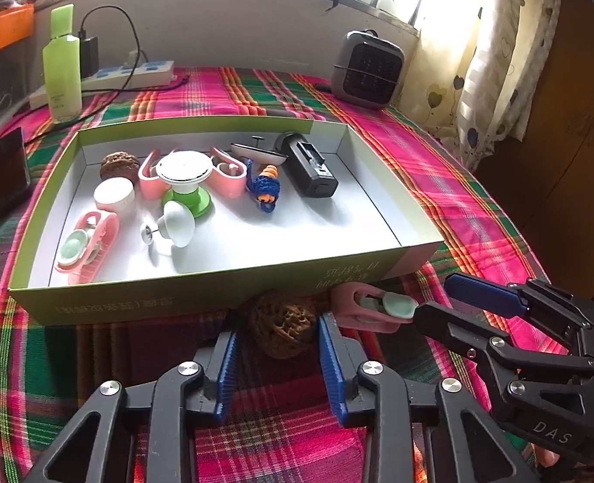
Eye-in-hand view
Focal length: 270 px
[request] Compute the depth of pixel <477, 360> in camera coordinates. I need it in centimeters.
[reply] 9.4 centimeters.
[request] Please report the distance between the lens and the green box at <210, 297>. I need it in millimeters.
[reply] 112 millimeters.
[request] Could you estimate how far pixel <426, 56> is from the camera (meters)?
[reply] 0.536 meters.
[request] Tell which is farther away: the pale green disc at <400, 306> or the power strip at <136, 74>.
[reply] The power strip.
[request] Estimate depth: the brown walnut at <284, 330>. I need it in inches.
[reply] 4.2 inches.
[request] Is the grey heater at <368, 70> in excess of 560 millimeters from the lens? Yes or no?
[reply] No.
